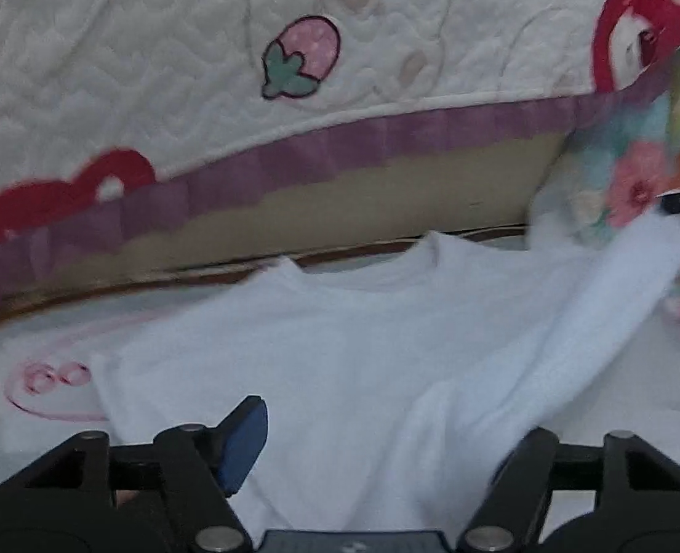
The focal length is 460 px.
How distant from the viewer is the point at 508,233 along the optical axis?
58.1 centimetres

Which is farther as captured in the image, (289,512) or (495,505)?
(289,512)

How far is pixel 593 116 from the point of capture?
17.64 inches

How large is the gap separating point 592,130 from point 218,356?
1.728ft

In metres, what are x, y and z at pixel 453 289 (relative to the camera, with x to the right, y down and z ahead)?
(0.113, 0.012, 0.446)

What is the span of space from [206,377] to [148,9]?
261mm

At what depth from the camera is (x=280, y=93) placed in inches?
13.42

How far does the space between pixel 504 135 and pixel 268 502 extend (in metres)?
0.396

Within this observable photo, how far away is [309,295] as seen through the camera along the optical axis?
375mm

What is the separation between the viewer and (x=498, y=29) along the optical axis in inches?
14.86

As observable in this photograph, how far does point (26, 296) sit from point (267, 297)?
21.2cm

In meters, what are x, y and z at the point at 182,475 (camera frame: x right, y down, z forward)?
(-0.031, 0.038, 0.078)

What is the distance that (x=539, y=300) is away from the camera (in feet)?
1.514

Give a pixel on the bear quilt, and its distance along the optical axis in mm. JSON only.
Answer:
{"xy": [162, 42], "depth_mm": 276}

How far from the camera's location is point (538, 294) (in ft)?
1.541

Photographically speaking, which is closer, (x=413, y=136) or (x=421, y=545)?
(x=421, y=545)

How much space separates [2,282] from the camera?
0.300m

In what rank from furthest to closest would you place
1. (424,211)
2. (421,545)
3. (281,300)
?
(424,211) → (281,300) → (421,545)
